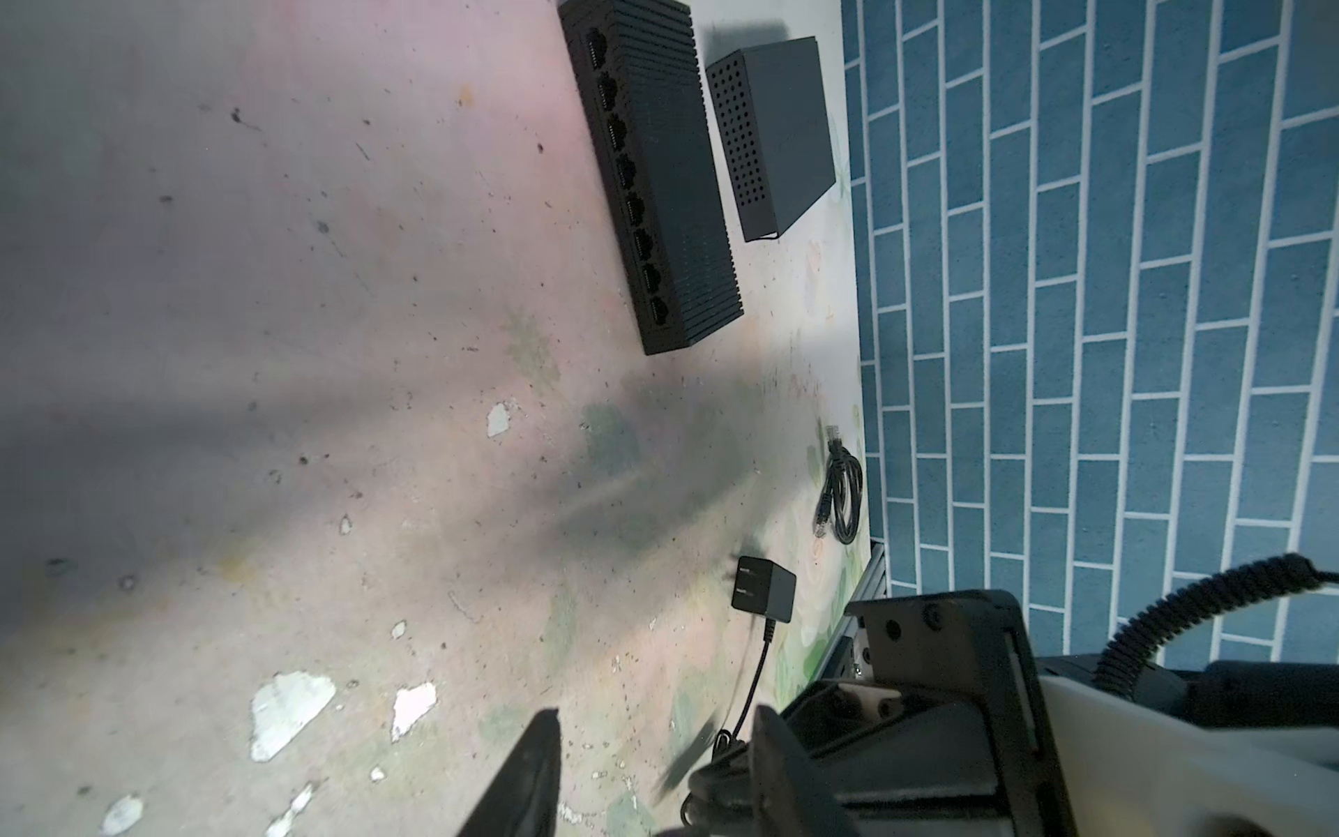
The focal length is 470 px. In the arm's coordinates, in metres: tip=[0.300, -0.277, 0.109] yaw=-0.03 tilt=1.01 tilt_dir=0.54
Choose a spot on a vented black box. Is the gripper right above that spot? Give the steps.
Vented black box: at (630, 39)
Where the gripper would land: (406, 630)
Gap right in the picture ≈ 0.076 m
Gap up in the picture ≈ 0.216 m
Picture right, in the arm's axes = (cos(yaw), sin(yaw)) = (cos(-0.03), sin(-0.03)) = (1.000, -0.030)
Picture up, in the arm's axes = (-sin(yaw), cos(yaw)) = (0.030, 1.000)
Move = gap right · picture right + gap up · picture up = 0.076 · (1.000, -0.030) + 0.216 · (0.030, 1.000) = (0.082, 0.214) m
Target = tip + move = (0.300, -0.277) + (0.082, 0.214) = (0.382, -0.063) m
Distance to move = √(0.082² + 0.214²) = 0.229 m
Lined up (within 0.02 m)? 0.229 ≥ 0.02, so no
